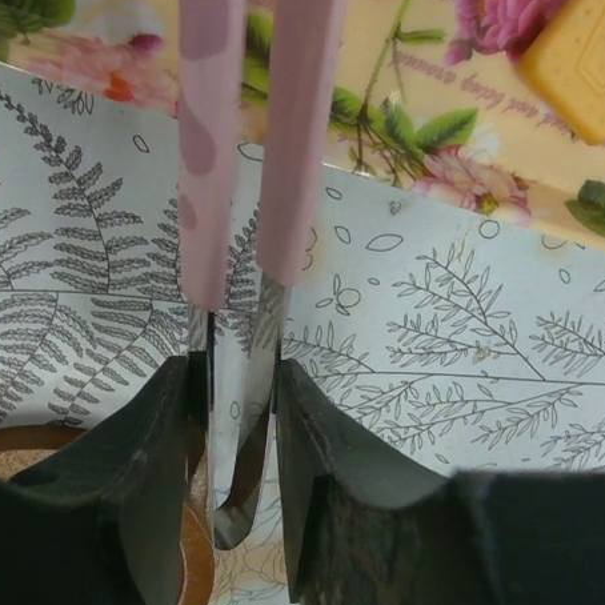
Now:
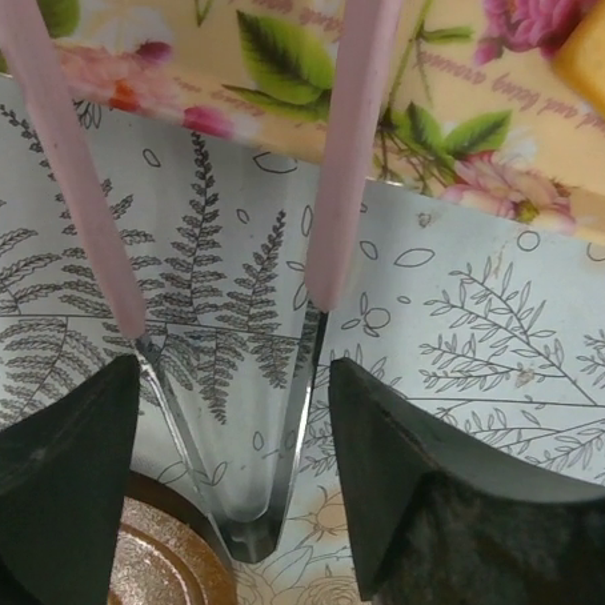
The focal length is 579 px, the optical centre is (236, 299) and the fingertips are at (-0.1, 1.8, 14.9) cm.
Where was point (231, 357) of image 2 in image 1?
[212, 332]
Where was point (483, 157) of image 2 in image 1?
[450, 152]
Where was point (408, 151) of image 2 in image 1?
[382, 144]
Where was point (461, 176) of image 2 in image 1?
[429, 169]
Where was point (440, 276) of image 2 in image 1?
[408, 260]
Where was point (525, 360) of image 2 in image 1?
[482, 338]
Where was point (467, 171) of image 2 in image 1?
[435, 164]
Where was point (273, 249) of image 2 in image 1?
[254, 232]
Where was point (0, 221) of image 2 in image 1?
out of view
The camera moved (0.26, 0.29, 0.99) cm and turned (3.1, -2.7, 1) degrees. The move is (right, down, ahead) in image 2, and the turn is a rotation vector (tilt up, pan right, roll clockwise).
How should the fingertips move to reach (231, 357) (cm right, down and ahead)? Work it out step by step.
Same point in image 1: (212, 332)
Lens distortion: small
Corrected for the turn = (212, 332) rotated by (-3.1, 2.7, -1) degrees = (240, 364)
Shift in x = 240 - 231 = 9 px, too small to triangulate
Estimated depth ≈ 15.5 cm
Right of the camera = (x - centre x) · depth / focal length = (231 - 236) · 15.5 / 579 = -0.1 cm
Down from the camera = (y - centre y) · depth / focal length = (357 - 299) · 15.5 / 579 = 1.6 cm
From the fingertips = (right, down, depth) - fingertips = (-0.1, 1.6, 15.5) - (-0.1, 1.8, 14.9) = (0.0, -0.2, 0.6) cm
Between the fingers? maybe
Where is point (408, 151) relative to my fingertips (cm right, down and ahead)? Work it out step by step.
Same point in image 1: (382, 144)
Lens distortion: small
Corrected for the turn = (382, 144) rotated by (-3.1, 2.7, -1) degrees = (407, 173)
Shift in y = 173 - 151 = 22 px
Pixels from centre = 173 - 299 = -126 px
Depth = (focal length · move down - pixels from centre · move ahead) / shift = (579 · 0.29 - (-126) · 0.99) / 22 = (167.91 - (-124.74)) / 22 = 292.65 / 22 = 13.3 cm
Right of the camera = (x - centre x) · depth / focal length = (408 - 236) · 13.3 / 579 = 4.0 cm
Down from the camera = (y - centre y) · depth / focal length = (151 - 299) · 13.3 / 579 = -3.4 cm
From the fingertips = (right, down, depth) - fingertips = (4.0, -3.4, 13.3) - (-0.1, 1.8, 14.9) = (4.1, -5.2, -1.6) cm
Between the fingers? no
